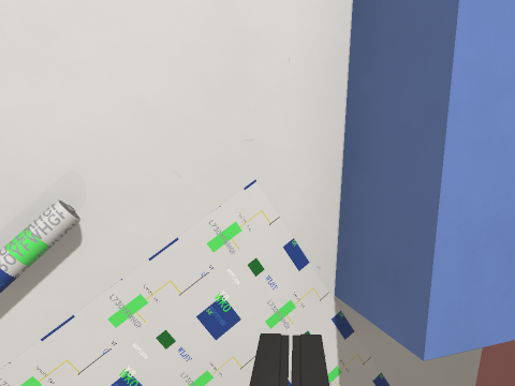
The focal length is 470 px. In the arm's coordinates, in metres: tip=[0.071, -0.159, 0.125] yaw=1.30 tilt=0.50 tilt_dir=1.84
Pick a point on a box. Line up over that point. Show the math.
Box: at (491, 168)
Where the gripper would land: (175, 221)
Offset right in the picture ≈ 0.134 m
Offset up in the picture ≈ 0.037 m
Picture right, in the arm's axes = (cos(yaw), sin(yaw)) = (cos(1.30), sin(1.30)) = (0.267, 0.964)
Picture up, in the arm's axes = (-sin(yaw), cos(yaw)) = (-0.964, 0.267)
Move = offset right * picture right + offset up * picture up = 0.134 * (0.267, 0.964) + 0.037 * (-0.964, 0.267) = (0.000, 0.139) m
Target = tip + move = (0.071, -0.159) + (0.000, 0.139) = (0.071, -0.020) m
Distance to move = sqrt(0.000^2 + 0.139^2) = 0.139 m
Lined up before the move (within 0.02 m)? 0.139 >= 0.02, so no
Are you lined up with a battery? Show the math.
Battery: at (26, 249)
Where the gripper would land: (175, 221)
Offset right in the picture ≈ -0.069 m
Offset up in the picture ≈ -0.005 m
Picture right, in the arm's axes = (cos(yaw), sin(yaw)) = (cos(1.30), sin(1.30)) = (0.267, 0.964)
Picture up, in the arm's axes = (-sin(yaw), cos(yaw)) = (-0.964, 0.267)
Move = offset right * picture right + offset up * picture up = -0.069 * (0.267, 0.964) + (-0.005) * (-0.964, 0.267) = (-0.014, -0.068) m
Target = tip + move = (0.071, -0.159) + (-0.014, -0.068) = (0.057, -0.227) m
Distance to move = sqrt((-0.014)^2 + (-0.068)^2) = 0.069 m
Lined up (within 0.02 m)? 0.069 >= 0.02, so no
